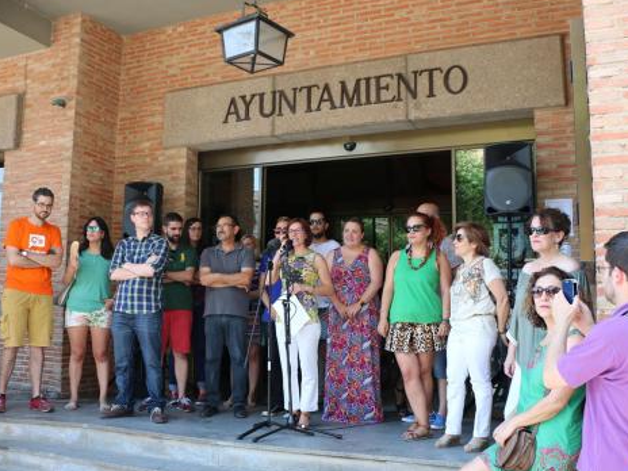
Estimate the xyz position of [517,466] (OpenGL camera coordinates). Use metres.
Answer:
(0.80, -0.90, -2.47)

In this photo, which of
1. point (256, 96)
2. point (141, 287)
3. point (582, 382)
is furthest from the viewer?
point (256, 96)

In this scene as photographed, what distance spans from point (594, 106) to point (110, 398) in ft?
17.3

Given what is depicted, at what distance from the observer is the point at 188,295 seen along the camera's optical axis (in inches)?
231

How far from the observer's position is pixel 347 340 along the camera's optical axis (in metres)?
5.17

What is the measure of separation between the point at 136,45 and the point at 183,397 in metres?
4.68

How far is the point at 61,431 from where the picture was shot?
485cm

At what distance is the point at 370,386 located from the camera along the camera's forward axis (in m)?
5.14

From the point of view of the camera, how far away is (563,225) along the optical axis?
3.78 m

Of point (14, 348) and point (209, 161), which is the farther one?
point (209, 161)

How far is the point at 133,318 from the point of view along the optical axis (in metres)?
5.13

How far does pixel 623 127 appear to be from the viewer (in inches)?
133

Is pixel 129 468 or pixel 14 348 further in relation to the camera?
pixel 14 348

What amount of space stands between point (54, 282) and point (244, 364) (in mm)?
3000

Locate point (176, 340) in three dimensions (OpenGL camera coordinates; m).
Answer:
(-1.26, -0.96, -5.70)

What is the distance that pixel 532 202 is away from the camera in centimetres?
545

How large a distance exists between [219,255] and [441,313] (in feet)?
6.51

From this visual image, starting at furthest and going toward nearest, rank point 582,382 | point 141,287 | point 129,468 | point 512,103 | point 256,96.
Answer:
point 256,96 → point 512,103 → point 141,287 → point 129,468 → point 582,382

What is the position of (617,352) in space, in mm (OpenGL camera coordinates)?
(975, -377, -2045)

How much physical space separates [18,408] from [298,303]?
2870 millimetres

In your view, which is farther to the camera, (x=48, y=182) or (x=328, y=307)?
(x=48, y=182)

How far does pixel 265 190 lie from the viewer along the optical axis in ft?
25.2

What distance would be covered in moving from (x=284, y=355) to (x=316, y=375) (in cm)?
29
